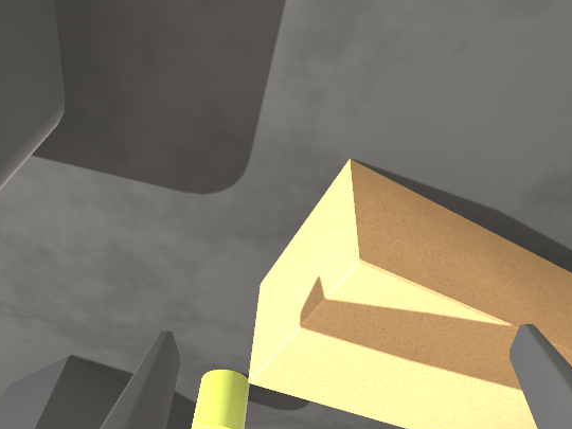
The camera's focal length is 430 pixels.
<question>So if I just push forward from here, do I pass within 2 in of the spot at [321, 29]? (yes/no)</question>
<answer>no</answer>
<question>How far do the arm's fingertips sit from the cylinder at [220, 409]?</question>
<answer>7.0 in</answer>
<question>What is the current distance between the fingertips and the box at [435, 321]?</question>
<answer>1.8 in</answer>
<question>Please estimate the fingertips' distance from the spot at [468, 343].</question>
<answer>2.6 in</answer>
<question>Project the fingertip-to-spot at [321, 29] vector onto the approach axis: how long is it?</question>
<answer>3.1 in</answer>
